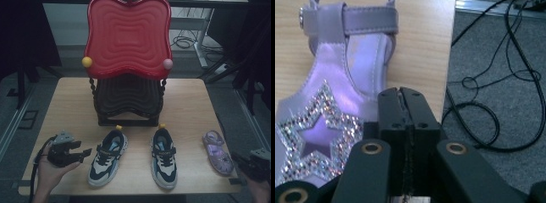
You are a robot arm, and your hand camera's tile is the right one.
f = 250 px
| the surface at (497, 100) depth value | 0.925 m |
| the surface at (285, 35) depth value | 0.205 m |
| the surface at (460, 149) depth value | 0.076 m |
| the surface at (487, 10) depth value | 1.195 m |
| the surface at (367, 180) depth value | 0.060 m |
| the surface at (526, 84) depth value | 0.966 m |
